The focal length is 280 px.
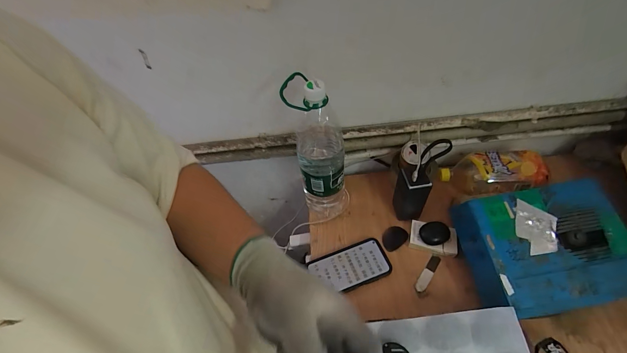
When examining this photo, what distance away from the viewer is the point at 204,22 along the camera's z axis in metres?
0.411

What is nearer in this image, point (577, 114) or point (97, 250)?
point (97, 250)

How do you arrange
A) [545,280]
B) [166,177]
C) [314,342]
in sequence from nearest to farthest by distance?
[314,342], [166,177], [545,280]

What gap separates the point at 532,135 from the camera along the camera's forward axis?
0.649 metres

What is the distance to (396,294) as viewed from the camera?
0.540 m

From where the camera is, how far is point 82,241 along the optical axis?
173mm

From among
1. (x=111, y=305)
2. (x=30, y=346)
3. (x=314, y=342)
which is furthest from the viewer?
(x=314, y=342)

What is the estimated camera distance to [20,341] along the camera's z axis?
141 millimetres

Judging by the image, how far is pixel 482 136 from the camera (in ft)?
2.098

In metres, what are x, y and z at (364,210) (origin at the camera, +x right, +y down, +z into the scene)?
(0.119, 0.080, 0.657)

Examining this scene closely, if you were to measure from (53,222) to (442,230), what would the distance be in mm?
580

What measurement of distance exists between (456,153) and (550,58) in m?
0.256

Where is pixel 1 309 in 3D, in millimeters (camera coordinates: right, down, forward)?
(-151, 64, 136)

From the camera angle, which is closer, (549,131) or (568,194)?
(568,194)

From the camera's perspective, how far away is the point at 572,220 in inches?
18.85

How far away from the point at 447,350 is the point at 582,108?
23.32 inches

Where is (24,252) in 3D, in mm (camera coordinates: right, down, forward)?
(-153, 40, 148)

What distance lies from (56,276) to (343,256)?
0.485 meters

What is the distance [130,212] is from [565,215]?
0.634 m

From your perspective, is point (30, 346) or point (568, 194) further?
point (568, 194)

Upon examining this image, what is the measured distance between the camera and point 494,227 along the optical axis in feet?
1.583

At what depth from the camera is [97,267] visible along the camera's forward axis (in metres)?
0.176

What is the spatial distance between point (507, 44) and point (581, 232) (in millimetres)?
345
